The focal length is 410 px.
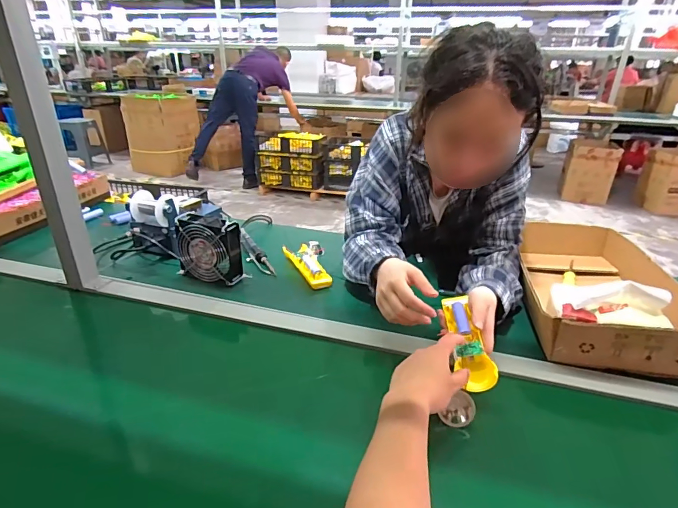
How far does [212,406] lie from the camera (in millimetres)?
747

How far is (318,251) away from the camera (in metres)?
0.91

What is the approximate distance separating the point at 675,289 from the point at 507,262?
0.25 m

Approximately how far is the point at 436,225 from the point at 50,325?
3.076ft

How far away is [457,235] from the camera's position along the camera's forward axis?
2.916ft

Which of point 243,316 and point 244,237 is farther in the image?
point 244,237

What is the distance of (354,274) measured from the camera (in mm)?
723

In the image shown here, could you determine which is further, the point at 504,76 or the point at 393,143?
the point at 393,143

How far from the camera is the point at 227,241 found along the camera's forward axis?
726 mm

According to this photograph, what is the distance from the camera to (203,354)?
768 mm

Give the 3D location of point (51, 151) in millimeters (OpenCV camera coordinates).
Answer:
(-450, -160, 639)

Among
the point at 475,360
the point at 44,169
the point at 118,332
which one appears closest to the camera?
the point at 475,360

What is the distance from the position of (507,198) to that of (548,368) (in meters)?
0.33

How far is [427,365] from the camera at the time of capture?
0.48 meters

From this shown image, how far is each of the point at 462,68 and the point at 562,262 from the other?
1.637 feet

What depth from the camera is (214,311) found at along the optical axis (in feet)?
2.31

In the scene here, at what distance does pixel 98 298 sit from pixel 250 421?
0.36m

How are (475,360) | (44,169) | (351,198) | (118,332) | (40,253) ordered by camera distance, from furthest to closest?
1. (40,253)
2. (351,198)
3. (118,332)
4. (44,169)
5. (475,360)

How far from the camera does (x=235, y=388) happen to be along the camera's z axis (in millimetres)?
777

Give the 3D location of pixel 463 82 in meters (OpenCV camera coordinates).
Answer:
(0.173, -0.238, 0.568)

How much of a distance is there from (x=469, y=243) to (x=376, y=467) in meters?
0.64

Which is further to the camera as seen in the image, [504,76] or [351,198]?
[351,198]

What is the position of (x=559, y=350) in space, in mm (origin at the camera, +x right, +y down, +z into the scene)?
(316, 139, 585)
